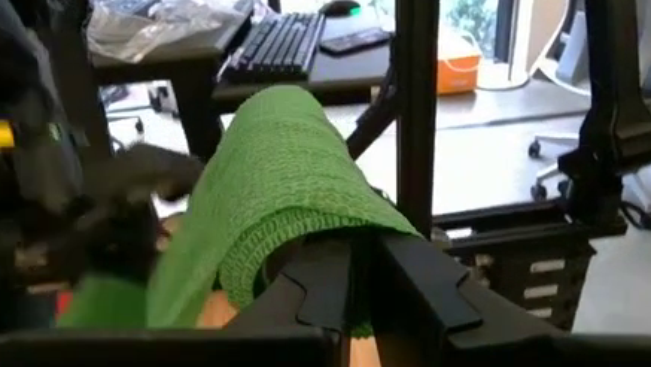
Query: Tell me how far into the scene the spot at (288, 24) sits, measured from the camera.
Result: 116.1 cm.
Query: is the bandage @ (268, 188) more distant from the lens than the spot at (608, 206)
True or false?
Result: False.
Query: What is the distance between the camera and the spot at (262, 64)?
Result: 90.7 cm.
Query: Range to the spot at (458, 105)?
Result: 295.7 cm.
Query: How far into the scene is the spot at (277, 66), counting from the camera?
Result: 90.0 cm.
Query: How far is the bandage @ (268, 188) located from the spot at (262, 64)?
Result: 84.4 cm.
